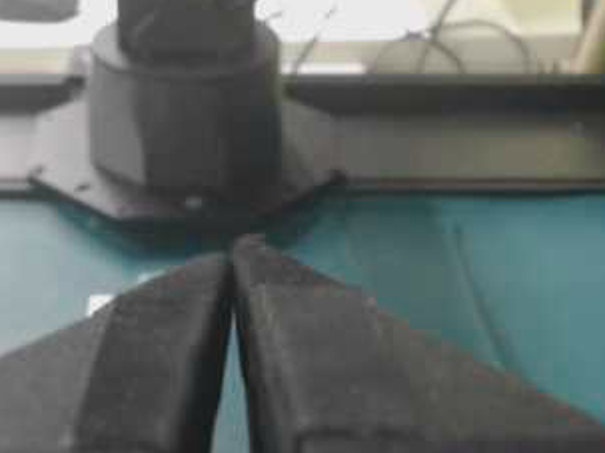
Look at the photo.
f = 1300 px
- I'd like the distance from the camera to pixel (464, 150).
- 866mm
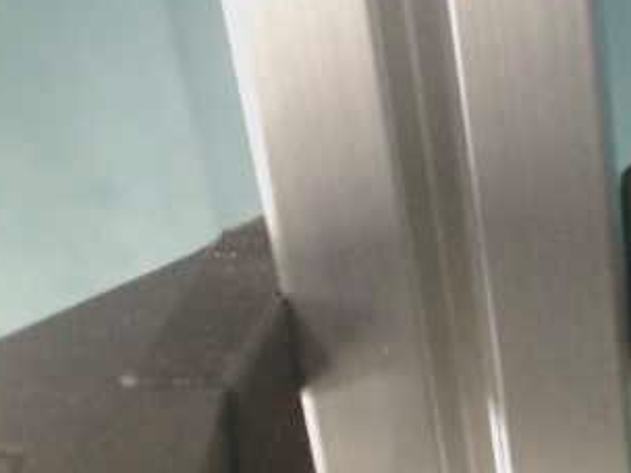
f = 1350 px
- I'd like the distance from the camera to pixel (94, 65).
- 503mm
